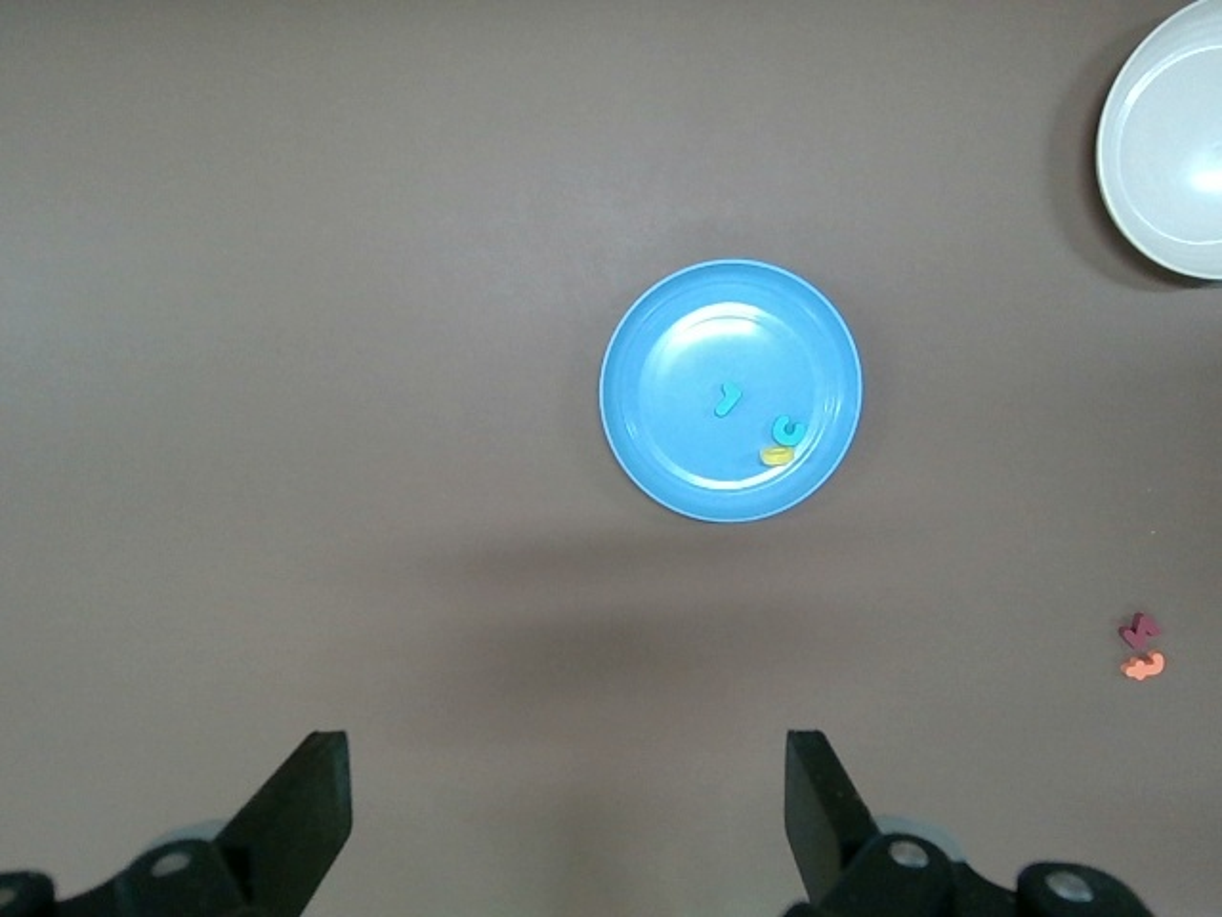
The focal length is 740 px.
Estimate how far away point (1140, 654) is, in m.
0.601
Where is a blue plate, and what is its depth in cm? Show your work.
Pixel: (732, 363)
Opposite edges: (600, 390), (862, 390)
Span in the image = 862 - 600 = 262 px
Real span ≈ 19.7 cm
Depth = focal length * real span / span in the image = 740 * 19.7 / 262 = 55.6 cm
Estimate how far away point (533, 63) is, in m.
0.549
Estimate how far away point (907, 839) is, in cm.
10.7
